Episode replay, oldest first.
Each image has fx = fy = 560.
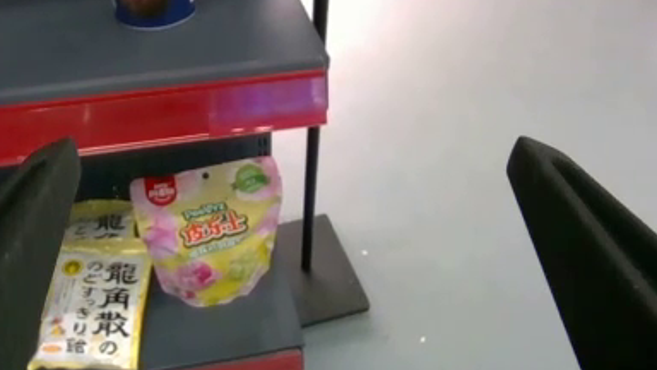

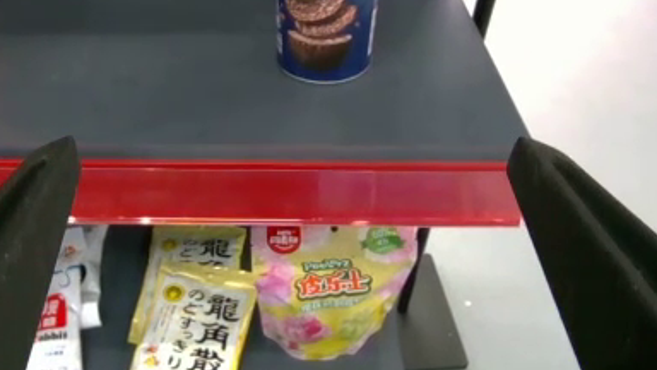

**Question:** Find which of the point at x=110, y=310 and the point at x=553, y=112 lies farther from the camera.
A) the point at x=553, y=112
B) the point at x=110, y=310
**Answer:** A) the point at x=553, y=112

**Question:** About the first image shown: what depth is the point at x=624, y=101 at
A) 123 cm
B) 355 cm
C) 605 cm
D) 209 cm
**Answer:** D) 209 cm

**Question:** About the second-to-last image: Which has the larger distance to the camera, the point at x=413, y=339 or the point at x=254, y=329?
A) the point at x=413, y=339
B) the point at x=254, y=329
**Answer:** A) the point at x=413, y=339

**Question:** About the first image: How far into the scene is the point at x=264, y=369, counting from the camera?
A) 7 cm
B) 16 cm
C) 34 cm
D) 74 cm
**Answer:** D) 74 cm

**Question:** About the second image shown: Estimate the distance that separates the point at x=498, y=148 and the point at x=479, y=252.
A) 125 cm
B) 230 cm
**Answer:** A) 125 cm

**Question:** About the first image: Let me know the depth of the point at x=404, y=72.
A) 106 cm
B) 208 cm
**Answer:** B) 208 cm

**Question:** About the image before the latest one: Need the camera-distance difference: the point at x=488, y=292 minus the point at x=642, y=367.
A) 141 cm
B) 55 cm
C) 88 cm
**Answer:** A) 141 cm

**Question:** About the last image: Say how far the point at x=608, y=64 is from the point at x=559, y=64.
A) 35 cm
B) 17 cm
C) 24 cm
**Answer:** B) 17 cm

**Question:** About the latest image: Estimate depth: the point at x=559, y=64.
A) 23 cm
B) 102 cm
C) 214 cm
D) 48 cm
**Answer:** C) 214 cm

